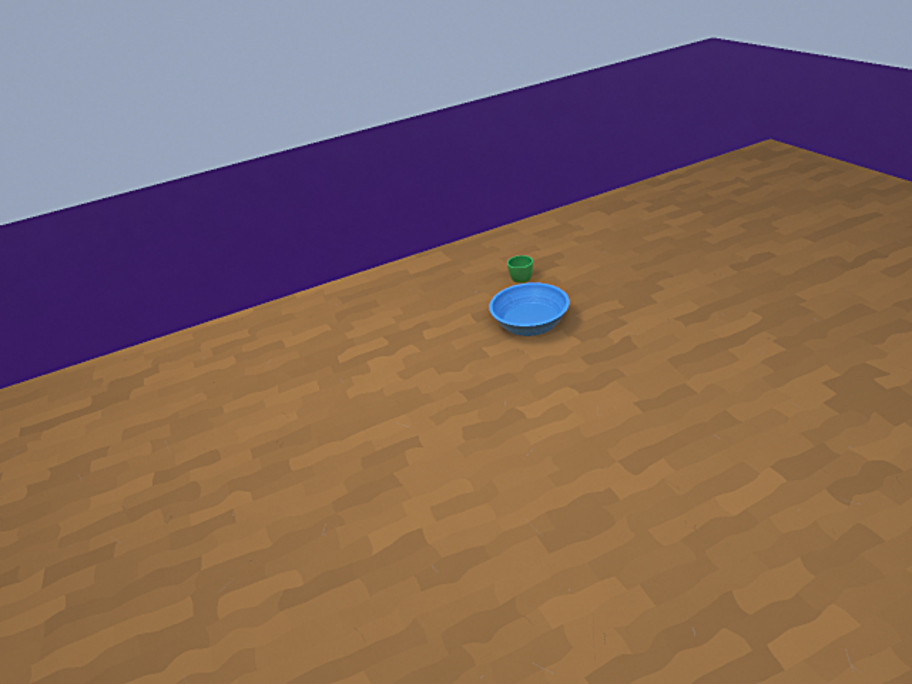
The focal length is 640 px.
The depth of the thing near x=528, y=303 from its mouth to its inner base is 2.8 centimetres.
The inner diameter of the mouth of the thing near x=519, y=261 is 4.1 centimetres.
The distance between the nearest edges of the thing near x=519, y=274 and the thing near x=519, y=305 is 5.2 centimetres.
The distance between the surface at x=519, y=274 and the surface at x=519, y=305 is 7.8 centimetres.
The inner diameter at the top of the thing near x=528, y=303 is 11.7 centimetres.
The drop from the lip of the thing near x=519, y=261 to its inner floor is 2.6 centimetres.
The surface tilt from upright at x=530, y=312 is 90°.
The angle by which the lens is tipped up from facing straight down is 55°.
